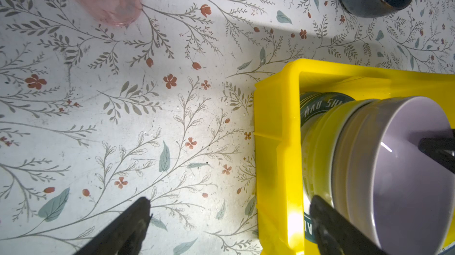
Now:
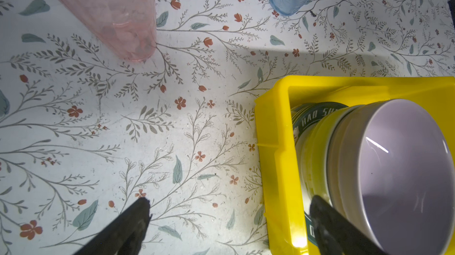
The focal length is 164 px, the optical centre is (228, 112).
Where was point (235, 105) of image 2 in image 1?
[232, 88]
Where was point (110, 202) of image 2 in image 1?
[84, 191]
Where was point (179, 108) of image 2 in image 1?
[169, 87]
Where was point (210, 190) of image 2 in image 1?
[200, 179]
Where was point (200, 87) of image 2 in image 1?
[193, 64]
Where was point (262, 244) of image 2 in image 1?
[251, 234]
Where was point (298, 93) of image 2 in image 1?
[305, 80]
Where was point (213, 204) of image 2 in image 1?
[203, 194]
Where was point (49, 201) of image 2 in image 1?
[6, 189]
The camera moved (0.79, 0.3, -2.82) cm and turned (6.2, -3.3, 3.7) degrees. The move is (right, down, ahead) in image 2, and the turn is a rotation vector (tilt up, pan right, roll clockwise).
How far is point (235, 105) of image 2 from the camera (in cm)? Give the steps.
Same point in image 1: (232, 88)
Lens distortion: small
With the camera's turn undone = (232, 88) rotated by (-6.2, 3.3, -3.7) degrees = (240, 105)
Shift in x = 240 - 235 = 5 px, too small to triangulate
Depth: about 26.7 cm
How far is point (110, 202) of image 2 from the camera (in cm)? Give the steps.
Same point in image 1: (84, 191)
Lens distortion: small, but non-square pixels can throw off triangulation
Depth: about 20.2 cm
